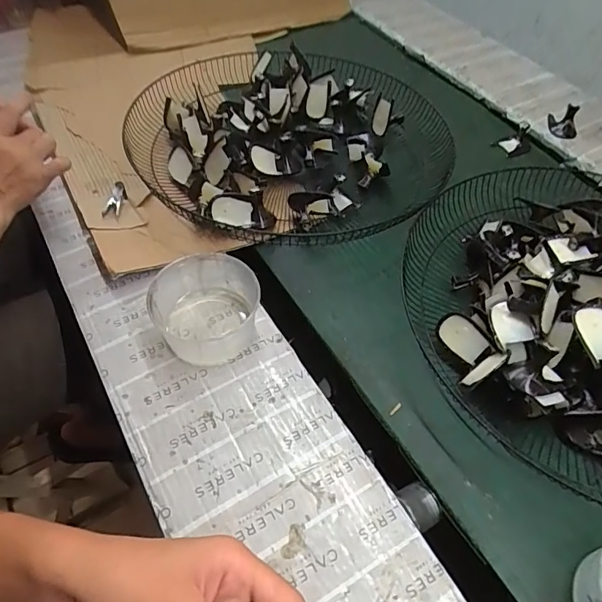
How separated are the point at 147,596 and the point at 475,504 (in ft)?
1.109

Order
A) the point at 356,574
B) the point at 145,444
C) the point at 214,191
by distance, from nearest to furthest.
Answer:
the point at 356,574, the point at 145,444, the point at 214,191

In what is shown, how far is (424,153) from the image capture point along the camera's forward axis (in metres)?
0.766

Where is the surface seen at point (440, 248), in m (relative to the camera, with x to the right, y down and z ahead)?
(0.194, -0.072, 0.649)

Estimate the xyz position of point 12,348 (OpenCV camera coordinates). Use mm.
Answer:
(-375, 61, 608)

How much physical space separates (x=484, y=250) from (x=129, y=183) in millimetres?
525

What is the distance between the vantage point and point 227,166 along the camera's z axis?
0.693m

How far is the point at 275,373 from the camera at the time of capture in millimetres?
518

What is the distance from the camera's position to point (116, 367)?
1.696ft

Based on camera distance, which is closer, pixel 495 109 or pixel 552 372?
pixel 552 372

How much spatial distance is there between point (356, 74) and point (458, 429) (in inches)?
25.90

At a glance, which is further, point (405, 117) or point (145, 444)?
point (405, 117)

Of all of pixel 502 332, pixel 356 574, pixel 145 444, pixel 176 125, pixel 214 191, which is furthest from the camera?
pixel 176 125

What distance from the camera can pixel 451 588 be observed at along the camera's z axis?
0.400 m

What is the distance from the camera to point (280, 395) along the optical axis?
1.646 ft

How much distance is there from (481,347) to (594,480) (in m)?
0.165

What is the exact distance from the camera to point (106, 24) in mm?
1033

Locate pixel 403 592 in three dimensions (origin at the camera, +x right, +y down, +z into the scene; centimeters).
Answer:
(8.7, 24.8, 39.8)

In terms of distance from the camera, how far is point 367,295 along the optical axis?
0.605 meters

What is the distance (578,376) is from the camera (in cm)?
47.7

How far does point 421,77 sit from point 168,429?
87.8cm

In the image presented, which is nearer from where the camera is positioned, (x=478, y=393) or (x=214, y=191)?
(x=478, y=393)

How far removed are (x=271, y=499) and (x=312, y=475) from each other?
45 mm
